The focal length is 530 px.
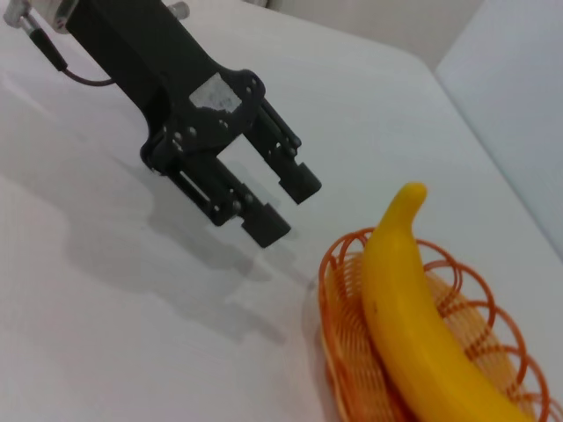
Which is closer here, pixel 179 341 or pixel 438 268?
pixel 179 341

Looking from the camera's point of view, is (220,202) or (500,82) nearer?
(220,202)

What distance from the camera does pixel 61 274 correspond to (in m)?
0.27

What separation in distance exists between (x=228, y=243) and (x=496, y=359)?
0.553 feet

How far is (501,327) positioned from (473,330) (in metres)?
0.07

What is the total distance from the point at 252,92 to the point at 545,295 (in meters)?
0.30

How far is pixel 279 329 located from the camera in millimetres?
294

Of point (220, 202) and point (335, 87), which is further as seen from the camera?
point (335, 87)

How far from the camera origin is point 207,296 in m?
0.29

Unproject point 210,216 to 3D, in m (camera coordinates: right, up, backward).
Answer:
(-0.036, -0.002, -0.248)

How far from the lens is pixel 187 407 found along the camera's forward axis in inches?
9.61

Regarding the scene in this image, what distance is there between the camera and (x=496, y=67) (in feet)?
1.91

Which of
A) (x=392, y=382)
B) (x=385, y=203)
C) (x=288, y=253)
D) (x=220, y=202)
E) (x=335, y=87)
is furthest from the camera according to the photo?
(x=335, y=87)

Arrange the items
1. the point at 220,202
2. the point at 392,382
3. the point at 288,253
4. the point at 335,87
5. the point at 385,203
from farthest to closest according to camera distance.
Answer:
the point at 335,87 → the point at 385,203 → the point at 288,253 → the point at 392,382 → the point at 220,202

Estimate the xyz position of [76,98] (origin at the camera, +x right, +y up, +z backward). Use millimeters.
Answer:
(-140, 76, -359)

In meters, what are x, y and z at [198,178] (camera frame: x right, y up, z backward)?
(-0.040, 0.015, -0.242)

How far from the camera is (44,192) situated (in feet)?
0.97

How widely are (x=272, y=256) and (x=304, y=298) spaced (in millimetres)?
34

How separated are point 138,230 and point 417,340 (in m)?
0.16

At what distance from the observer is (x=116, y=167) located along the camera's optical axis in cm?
33.0

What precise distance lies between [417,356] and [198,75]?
6.82 inches

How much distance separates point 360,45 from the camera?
619mm

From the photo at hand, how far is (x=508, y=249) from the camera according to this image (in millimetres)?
444
